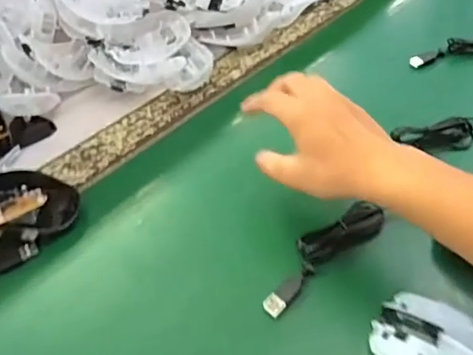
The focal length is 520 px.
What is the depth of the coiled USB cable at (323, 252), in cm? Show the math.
Edge pixels: (262, 308), (380, 208)
Actual size ≈ 12.5 cm
Apparent size = √((380 − 262)² + (308 − 208)²) = 155 px
Depth = focal length × actual size / apparent size = 520 × 12.5 / 155 = 41.9 cm
